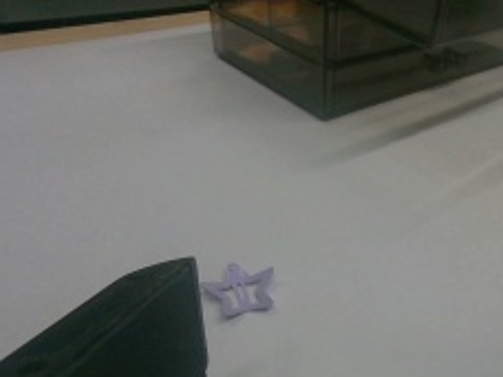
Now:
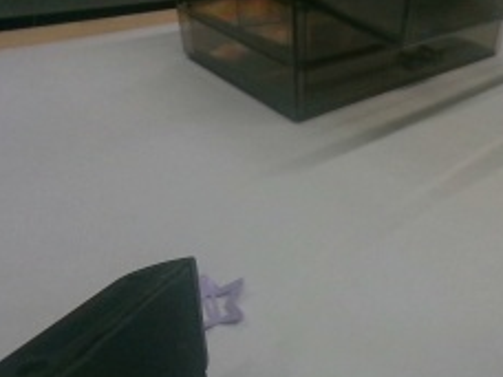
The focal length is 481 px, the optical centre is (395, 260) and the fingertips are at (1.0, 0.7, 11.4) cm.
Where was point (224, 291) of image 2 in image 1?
[255, 279]
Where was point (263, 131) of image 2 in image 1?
[289, 129]
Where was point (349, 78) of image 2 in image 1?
[376, 79]
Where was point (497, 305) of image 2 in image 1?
out of view
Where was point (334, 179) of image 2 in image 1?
[359, 176]
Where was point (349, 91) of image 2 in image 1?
[376, 91]
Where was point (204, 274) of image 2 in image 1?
[234, 264]
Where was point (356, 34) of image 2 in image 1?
[386, 34]
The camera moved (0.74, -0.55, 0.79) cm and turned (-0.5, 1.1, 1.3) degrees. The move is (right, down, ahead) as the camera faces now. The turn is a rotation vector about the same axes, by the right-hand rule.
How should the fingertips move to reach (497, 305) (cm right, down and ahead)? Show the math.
Same point in image 1: out of view, so can't triangulate
Depth ≈ 20.7 cm
Right of the camera = (x - centre x) * depth / focal length = (497 - 395) * 20.7 / 481 = 4.4 cm
Down from the camera = (y - centre y) * depth / focal length = (305 - 260) * 20.7 / 481 = 1.9 cm
Offset = (right, down, depth) - fingertips = (4.4, 1.9, 20.7) - (1.0, 0.7, 11.4) = (3.4, 1.2, 9.3) cm
Between the fingers? no
